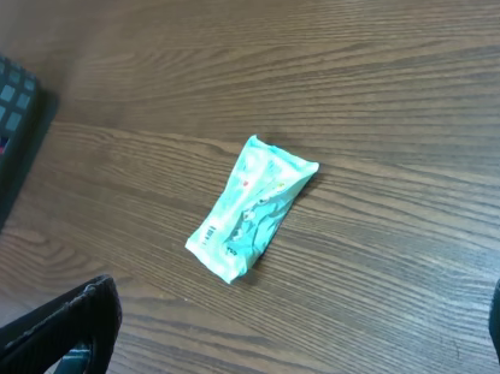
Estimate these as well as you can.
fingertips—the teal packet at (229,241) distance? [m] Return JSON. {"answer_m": 0.24}
